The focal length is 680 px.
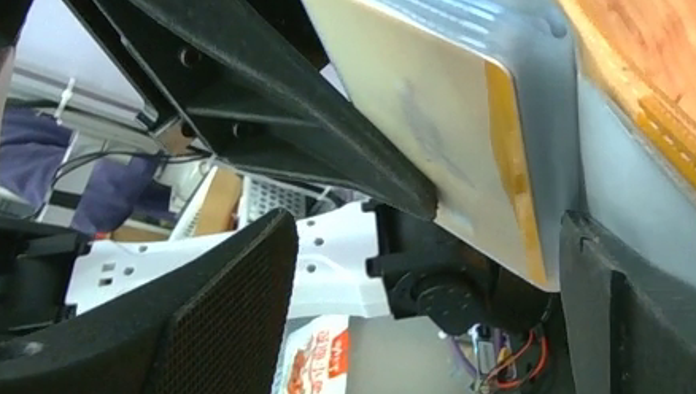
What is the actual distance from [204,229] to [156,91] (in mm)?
776

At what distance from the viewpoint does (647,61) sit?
47.7 centimetres

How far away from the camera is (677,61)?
0.452 m

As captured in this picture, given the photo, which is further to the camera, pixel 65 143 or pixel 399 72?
pixel 65 143

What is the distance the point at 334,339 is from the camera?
760 mm

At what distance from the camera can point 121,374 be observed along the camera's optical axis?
0.077 metres

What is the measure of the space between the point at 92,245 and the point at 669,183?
1.427 ft

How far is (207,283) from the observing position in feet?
0.341

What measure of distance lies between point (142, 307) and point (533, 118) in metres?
0.070

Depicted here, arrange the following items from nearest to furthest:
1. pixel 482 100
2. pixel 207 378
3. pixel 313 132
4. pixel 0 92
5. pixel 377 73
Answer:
pixel 207 378
pixel 482 100
pixel 377 73
pixel 313 132
pixel 0 92

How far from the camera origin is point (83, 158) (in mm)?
758

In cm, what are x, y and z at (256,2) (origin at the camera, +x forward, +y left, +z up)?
(20.1, 2.6, 5.7)

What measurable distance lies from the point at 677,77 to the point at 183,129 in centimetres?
36.9

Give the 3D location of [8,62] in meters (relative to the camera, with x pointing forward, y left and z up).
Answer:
(0.303, 0.139, 0.057)

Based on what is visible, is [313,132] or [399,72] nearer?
[399,72]

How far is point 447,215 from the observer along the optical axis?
0.582 ft

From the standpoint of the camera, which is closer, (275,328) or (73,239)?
(275,328)

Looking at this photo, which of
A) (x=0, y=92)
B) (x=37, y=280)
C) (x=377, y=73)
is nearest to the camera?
(x=377, y=73)

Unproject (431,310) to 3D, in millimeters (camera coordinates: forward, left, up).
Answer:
(435, -54, -71)

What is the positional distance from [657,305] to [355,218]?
36.7 centimetres

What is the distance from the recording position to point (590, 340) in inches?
4.42

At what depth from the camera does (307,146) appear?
0.191 metres
